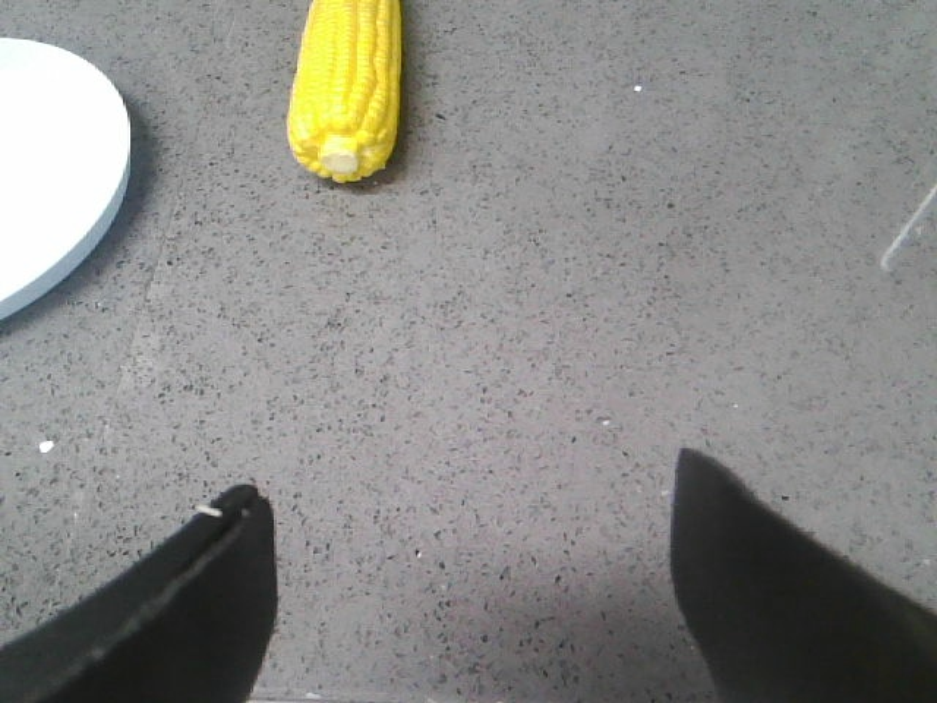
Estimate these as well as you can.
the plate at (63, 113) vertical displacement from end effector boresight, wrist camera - Up by 1.8 in.
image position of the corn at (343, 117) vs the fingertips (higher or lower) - Higher.
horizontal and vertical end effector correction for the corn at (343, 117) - Left by 2.3 in, then up by 1.9 in.
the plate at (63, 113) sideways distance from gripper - Left by 8.2 in.
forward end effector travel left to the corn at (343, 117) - 9.1 in.
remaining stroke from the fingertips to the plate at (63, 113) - 11.3 in.
